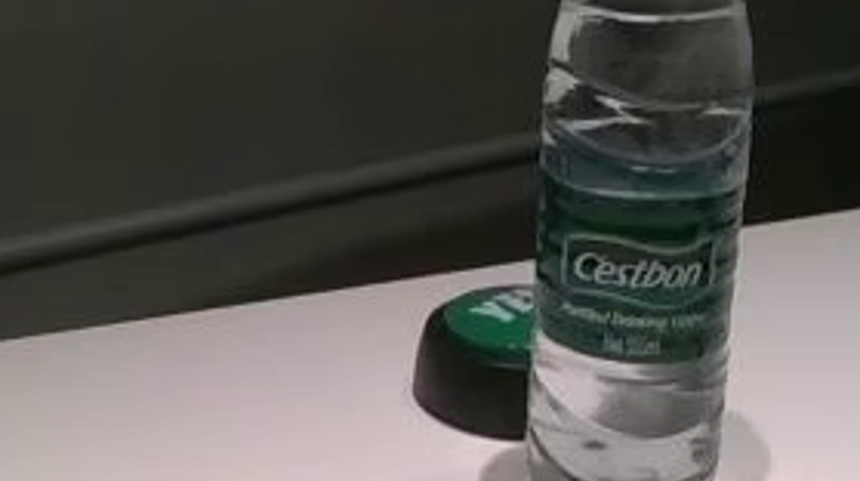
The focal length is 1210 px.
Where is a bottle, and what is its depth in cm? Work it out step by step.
Pixel: (645, 143)
Edges: (543, 169), (743, 179)
Size in pixels = sqrt((743 - 543)^2 + (179 - 169)^2) = 200 px
Real size ≈ 5.9 cm
Depth = focal length * real size / size in pixels = 1210 * 5.9 / 200 = 35.7 cm
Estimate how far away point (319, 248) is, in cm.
111.1
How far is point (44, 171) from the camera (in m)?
0.969
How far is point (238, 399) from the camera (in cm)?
48.2
